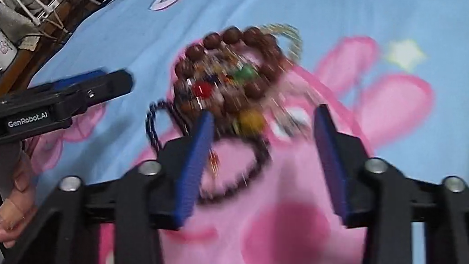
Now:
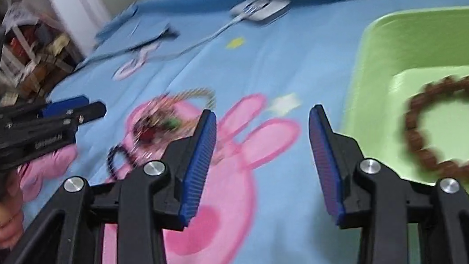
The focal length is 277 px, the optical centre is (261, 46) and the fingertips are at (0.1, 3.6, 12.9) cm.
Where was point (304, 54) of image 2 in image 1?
out of view
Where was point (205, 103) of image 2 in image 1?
[286, 43]
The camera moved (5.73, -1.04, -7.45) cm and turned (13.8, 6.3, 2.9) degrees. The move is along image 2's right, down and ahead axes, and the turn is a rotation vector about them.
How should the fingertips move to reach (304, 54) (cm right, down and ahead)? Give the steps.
Same point in image 1: out of view, so can't triangulate
Estimated depth ≈ 29.4 cm
Right of the camera = (x - centre x) × depth / focal length = (304 - 261) × 29.4 / 277 = 4.6 cm
Down from the camera = (y - centre y) × depth / focal length = (54 - 46) × 29.4 / 277 = 0.8 cm
From the fingertips = (right, down, depth) - fingertips = (4.6, 0.8, 29.4) - (0.1, 3.6, 12.9) = (4.5, -2.8, 16.5) cm
Would the fingertips close on that exact spot? no
